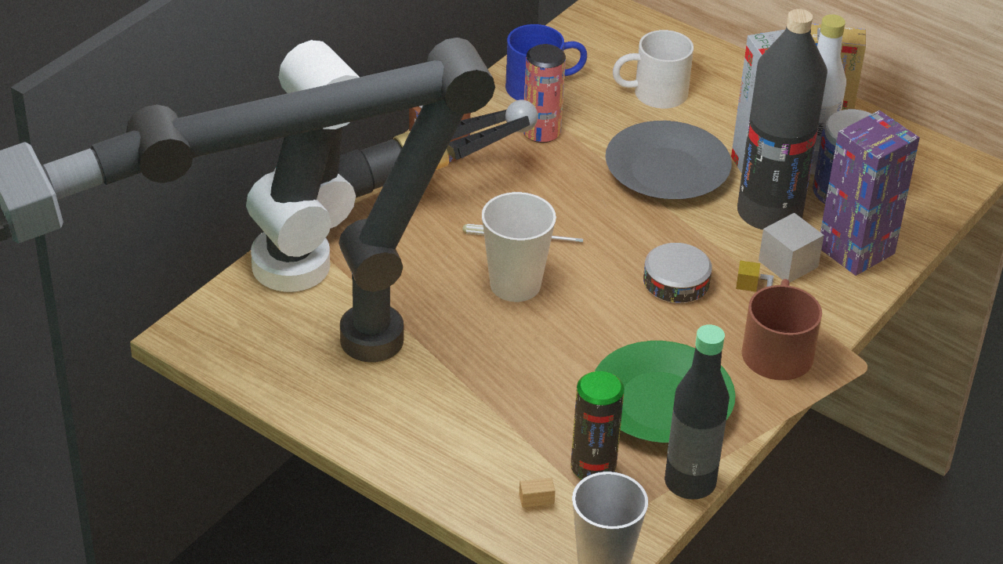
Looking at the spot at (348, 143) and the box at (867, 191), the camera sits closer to the box at (867, 191).
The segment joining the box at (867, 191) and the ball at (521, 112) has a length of 0.46 metres.
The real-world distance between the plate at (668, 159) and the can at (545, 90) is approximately 0.20 metres.
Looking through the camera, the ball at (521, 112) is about 2.65 metres away.
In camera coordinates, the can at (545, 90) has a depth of 2.74 metres.
